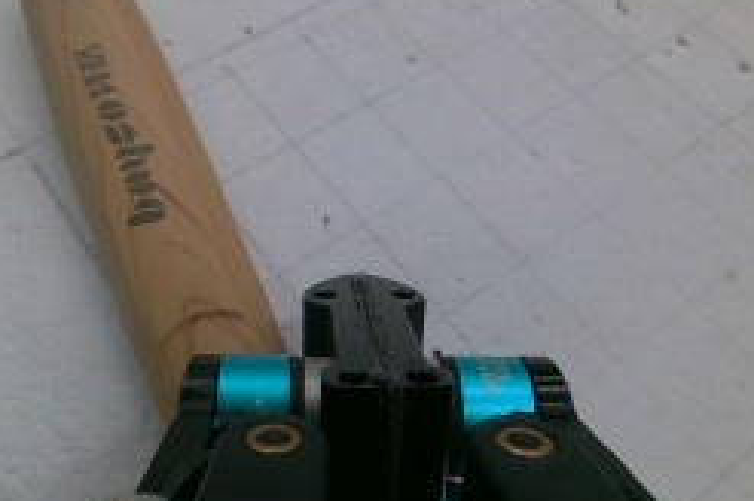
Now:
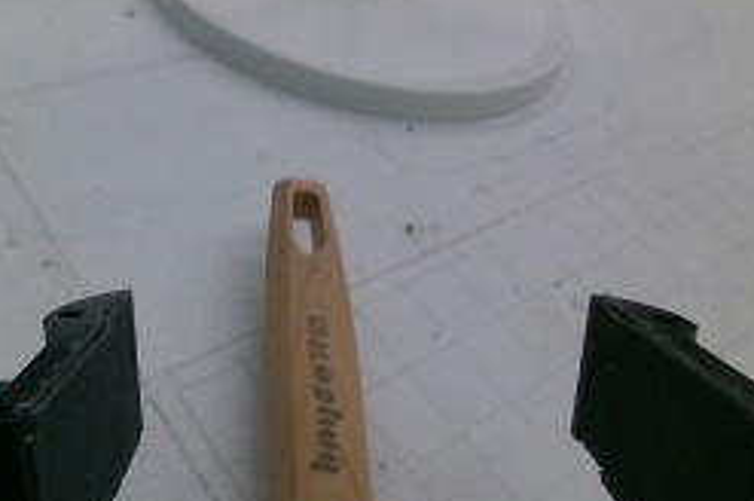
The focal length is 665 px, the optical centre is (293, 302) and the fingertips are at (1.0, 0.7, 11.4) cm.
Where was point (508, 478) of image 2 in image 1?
[500, 224]
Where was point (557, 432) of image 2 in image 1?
[577, 164]
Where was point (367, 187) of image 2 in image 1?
out of view
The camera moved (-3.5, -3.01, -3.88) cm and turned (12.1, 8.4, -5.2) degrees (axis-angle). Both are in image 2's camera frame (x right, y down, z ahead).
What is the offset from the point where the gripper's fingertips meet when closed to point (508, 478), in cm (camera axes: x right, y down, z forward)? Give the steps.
Same point in image 1: (500, 224)
Lens distortion: small
Corrected for the turn = (500, 224) rotated by (-12.1, -8.4, 5.2) degrees = (397, 379)
Parallax in x = 397 − 508 = -111 px
Pixels from centre = 397 − 293 = 104 px
Depth = (focal length × move right − pixels from centre × move ahead) / parallax = (665 × (-3.5) − 104 × (-3.88)) / (-111) = (-2327.5 − (-403.52)) / (-111) = -1923.98 / (-111) = 17.3 cm
Right of the camera = (x − centre x) × depth / focal length = (508 − 293) × 17.3 / 665 = 5.6 cm
Down from the camera = (y − centre y) × depth / focal length = (478 − 302) × 17.3 / 665 = 4.6 cm
From the fingertips = (right, down, depth) − fingertips = (5.6, 4.6, 17.3) − (1.0, 0.7, 11.4) = (4.6, 3.9, 5.9) cm
Is that point where the fingertips would close? no
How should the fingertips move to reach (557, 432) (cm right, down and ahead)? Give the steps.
Same point in image 1: (577, 164)
Lens distortion: small
Corrected for the turn = (577, 164) rotated by (-12.1, -8.4, 5.2) degrees = (468, 330)
Parallax in y = 330 − 432 = -102 px
Pixels from centre = 330 − 302 = 28 px
Depth = (focal length × move down − pixels from centre × move ahead) / parallax = (665 × (-3.01) − 28 × (-3.88)) / (-102) = (-2001.65 − (-108.64)) / (-102) = -1893.01 / (-102) = 18.6 cm
Right of the camera = (x − centre x) × depth / focal length = (557 − 293) × 18.6 / 665 = 7.4 cm
Down from the camera = (y − centre y) × depth / focal length = (432 − 302) × 18.6 / 665 = 3.6 cm
From the fingertips = (right, down, depth) − fingertips = (7.4, 3.6, 18.6) − (1.0, 0.7, 11.4) = (6.4, 2.9, 7.2) cm
Is that point where the fingertips would close? no
